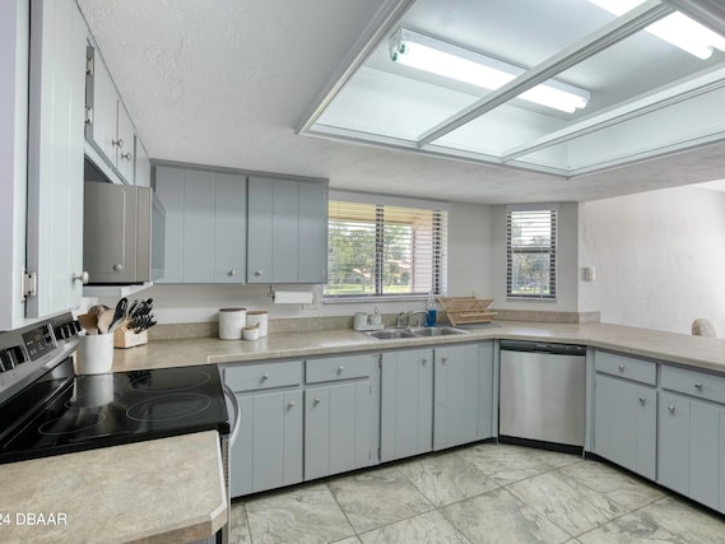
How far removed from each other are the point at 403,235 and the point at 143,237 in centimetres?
244

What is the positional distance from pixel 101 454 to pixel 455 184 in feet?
8.60

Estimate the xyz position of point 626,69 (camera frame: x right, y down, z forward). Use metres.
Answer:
(1.27, -0.97, 1.78)

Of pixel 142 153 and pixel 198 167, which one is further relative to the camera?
pixel 198 167

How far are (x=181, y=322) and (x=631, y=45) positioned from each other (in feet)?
9.81

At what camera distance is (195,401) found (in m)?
1.51

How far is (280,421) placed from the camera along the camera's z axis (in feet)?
7.55

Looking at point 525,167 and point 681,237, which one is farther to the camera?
point 681,237

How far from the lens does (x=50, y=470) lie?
1.01 metres

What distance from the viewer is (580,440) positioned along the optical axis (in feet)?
9.04

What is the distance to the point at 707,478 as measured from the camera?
81.4 inches

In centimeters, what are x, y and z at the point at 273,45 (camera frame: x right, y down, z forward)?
(-28, -72, 120)

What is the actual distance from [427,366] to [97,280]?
2.12 metres

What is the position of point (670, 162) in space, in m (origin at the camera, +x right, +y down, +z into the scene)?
(1.89, -0.67, 2.26)

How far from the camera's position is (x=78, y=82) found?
3.36ft

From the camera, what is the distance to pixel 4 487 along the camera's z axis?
92 cm

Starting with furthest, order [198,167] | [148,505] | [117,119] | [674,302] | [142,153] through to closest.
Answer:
1. [674,302]
2. [198,167]
3. [142,153]
4. [117,119]
5. [148,505]

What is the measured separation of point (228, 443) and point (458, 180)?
89.0 inches

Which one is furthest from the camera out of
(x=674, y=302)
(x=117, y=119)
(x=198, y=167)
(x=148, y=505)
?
(x=674, y=302)

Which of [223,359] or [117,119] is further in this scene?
[223,359]

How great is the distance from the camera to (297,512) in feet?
7.07

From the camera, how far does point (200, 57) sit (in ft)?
4.17

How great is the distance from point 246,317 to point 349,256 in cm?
100
